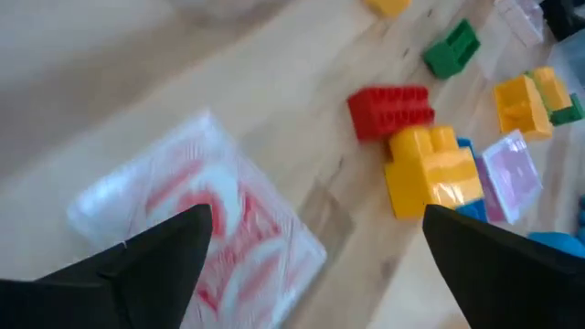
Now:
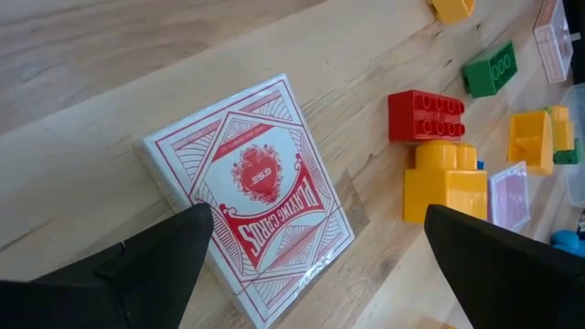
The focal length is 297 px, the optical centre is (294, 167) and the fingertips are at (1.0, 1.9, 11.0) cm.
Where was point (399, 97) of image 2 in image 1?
[357, 97]
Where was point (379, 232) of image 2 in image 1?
[372, 235]
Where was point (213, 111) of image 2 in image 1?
[137, 164]
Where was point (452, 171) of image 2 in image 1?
[429, 156]
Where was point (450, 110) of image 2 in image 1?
[411, 97]
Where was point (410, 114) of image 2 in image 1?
[370, 110]
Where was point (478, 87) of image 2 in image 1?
[443, 68]
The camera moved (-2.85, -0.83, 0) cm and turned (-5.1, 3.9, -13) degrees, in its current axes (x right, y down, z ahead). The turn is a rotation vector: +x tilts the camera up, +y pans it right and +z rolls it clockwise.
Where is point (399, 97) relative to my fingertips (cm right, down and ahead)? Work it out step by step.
Match in image 1: (357, 97)
Lens distortion: small
With the camera's turn undone = (357, 97) rotated by (5.1, -3.9, 13) degrees = (355, 84)
Parallax in x = 355 - 399 = -44 px
Pixels from centre = 355 - 294 = 61 px
Depth = (focal length × move right - pixels from centre × move ahead) / parallax = (297 × (-2.85) - 61 × 0) / (-44) = (-846.45 - 0) / (-44) = -846.45 / (-44) = 19.2 cm
Right of the camera = (x - centre x) × depth / focal length = (399 - 294) × 19.2 / 297 = 6.8 cm
Down from the camera = (y - centre y) × depth / focal length = (97 - 167) × 19.2 / 297 = -4.5 cm
From the fingertips = (right, down, depth) - fingertips = (6.8, -4.5, 19.2) - (1.0, 1.9, 11.0) = (5.8, -6.4, 8.2) cm
Is that point where the fingertips would close? no
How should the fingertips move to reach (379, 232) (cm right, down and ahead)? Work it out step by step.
Match in image 1: (372, 235)
Lens distortion: small
With the camera's turn undone = (372, 235) rotated by (5.1, -3.9, 13) degrees = (336, 220)
Parallax in x = 336 - 379 = -43 px
Pixels from centre = 336 - 294 = 42 px
Depth = (focal length × move right - pixels from centre × move ahead) / parallax = (297 × (-2.85) - 42 × 0) / (-43) = (-846.45 - 0) / (-43) = -846.45 / (-43) = 19.7 cm
Right of the camera = (x - centre x) × depth / focal length = (379 - 294) × 19.7 / 297 = 5.6 cm
Down from the camera = (y - centre y) × depth / focal length = (232 - 167) × 19.7 / 297 = 4.3 cm
From the fingertips = (right, down, depth) - fingertips = (5.6, 4.3, 19.7) - (1.0, 1.9, 11.0) = (4.6, 2.4, 8.7) cm
Is that point where the fingertips would close? no
